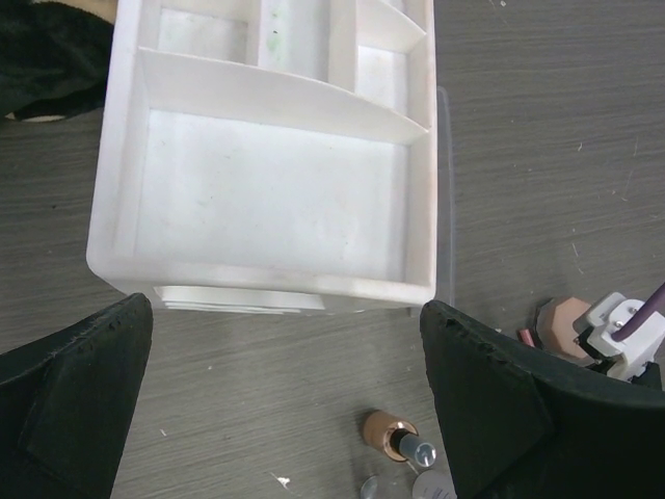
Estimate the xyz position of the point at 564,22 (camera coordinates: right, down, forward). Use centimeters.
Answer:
(31.2, -30.7, 63.6)

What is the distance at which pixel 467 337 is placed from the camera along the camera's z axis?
112mm

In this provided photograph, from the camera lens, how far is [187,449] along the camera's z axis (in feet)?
1.303

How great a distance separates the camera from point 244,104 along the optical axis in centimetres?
22.9

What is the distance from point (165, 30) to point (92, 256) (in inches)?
6.03

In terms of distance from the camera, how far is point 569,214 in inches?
22.95

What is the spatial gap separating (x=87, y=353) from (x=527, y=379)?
0.298 ft

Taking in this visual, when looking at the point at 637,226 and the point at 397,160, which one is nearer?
the point at 397,160

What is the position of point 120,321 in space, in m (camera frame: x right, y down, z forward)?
(-0.057, 0.019, 0.115)

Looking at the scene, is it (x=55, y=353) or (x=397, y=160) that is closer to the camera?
(x=55, y=353)

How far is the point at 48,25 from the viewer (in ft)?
0.953

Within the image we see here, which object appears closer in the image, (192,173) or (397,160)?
(192,173)

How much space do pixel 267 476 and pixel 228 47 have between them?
14.48 inches

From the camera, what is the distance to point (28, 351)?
0.088m

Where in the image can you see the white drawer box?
[266,198]

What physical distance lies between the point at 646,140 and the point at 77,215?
717mm

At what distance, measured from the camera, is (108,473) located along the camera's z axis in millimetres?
108

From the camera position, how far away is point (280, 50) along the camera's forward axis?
0.265m
